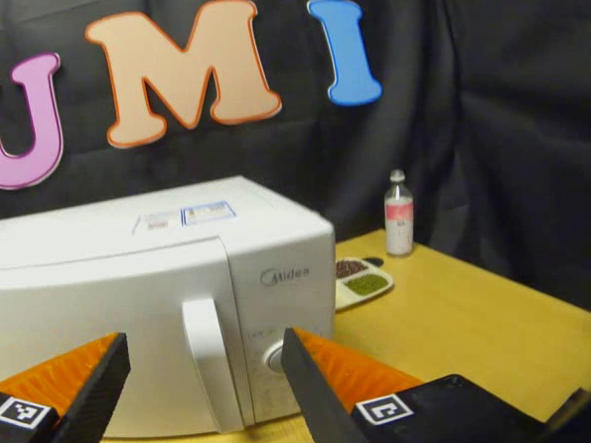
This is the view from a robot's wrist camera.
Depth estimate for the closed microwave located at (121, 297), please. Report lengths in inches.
6.9 inches

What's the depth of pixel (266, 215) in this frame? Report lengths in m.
0.250 metres

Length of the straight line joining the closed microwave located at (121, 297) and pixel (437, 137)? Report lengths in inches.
33.8 inches

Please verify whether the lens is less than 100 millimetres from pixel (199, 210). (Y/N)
N

